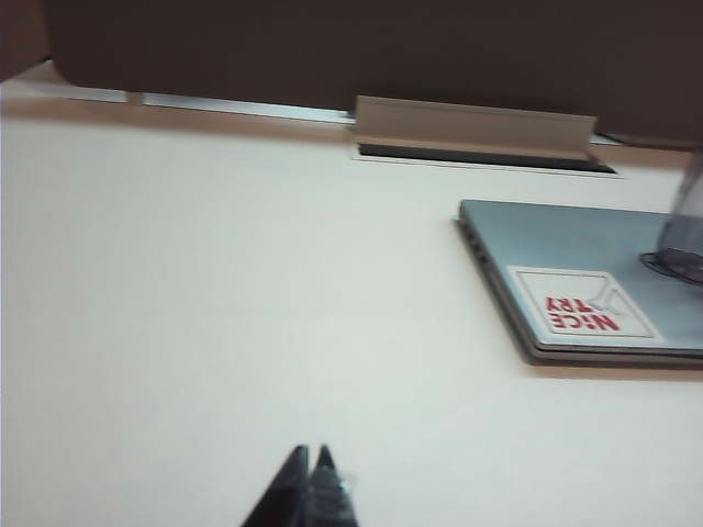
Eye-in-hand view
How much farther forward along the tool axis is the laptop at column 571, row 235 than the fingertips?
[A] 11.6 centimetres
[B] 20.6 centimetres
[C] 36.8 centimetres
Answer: C
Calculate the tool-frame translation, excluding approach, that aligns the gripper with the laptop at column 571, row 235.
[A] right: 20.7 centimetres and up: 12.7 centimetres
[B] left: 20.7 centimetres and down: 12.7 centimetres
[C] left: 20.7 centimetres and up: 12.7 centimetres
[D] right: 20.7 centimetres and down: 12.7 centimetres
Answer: D
